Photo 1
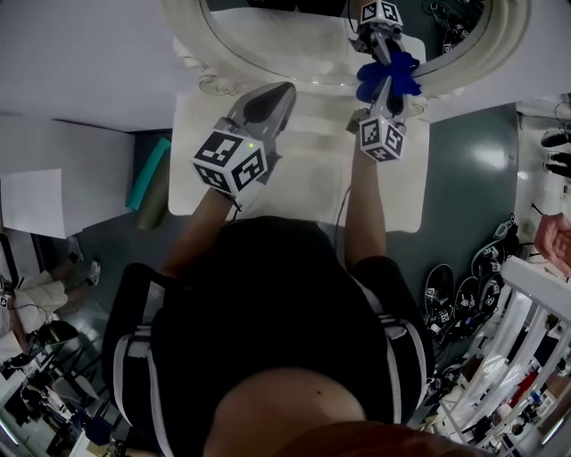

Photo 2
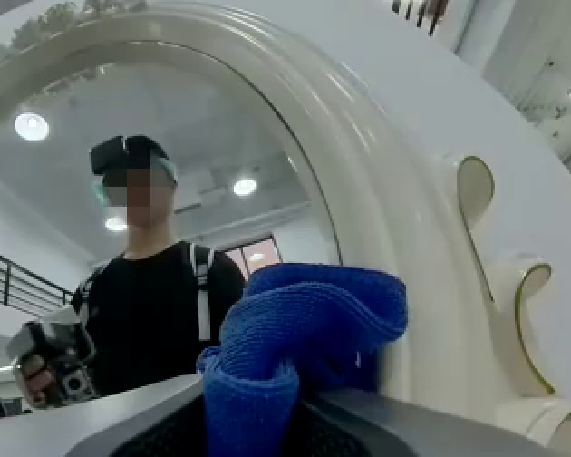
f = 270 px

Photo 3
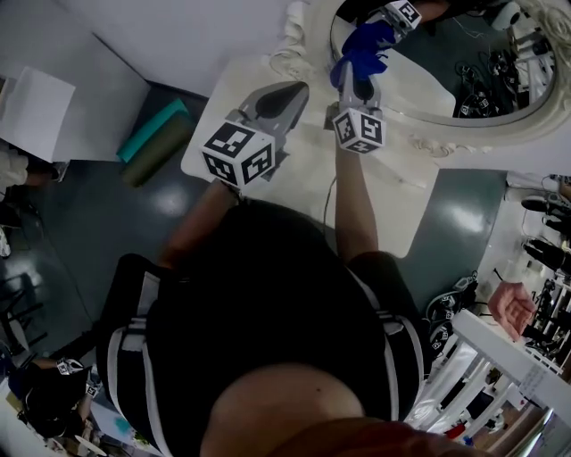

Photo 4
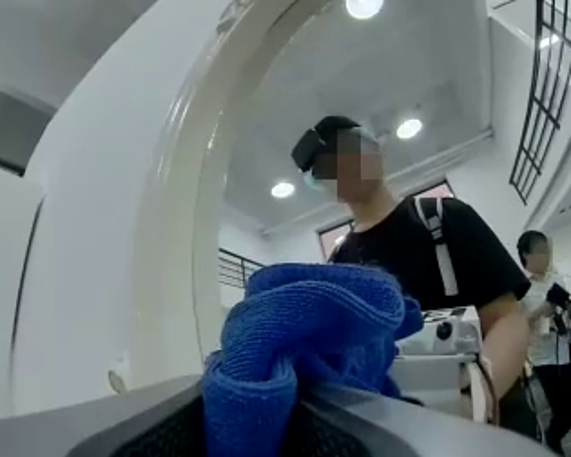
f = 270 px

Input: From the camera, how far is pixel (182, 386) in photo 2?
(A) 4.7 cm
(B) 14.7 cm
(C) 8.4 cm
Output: C
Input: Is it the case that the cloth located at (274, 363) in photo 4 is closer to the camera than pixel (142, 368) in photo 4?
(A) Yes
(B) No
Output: A
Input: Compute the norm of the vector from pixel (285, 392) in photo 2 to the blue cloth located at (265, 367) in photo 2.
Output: 1.0 cm.
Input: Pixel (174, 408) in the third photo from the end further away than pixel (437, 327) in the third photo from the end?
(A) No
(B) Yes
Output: A
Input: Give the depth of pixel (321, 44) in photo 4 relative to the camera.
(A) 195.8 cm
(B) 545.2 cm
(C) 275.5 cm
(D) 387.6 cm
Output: D
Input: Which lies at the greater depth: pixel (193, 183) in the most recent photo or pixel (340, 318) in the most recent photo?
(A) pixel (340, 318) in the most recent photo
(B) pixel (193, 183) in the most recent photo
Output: B
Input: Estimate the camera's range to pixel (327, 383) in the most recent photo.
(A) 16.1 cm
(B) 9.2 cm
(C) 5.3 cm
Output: B
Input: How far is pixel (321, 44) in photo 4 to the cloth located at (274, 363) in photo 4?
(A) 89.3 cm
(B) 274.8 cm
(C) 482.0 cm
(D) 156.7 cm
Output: C
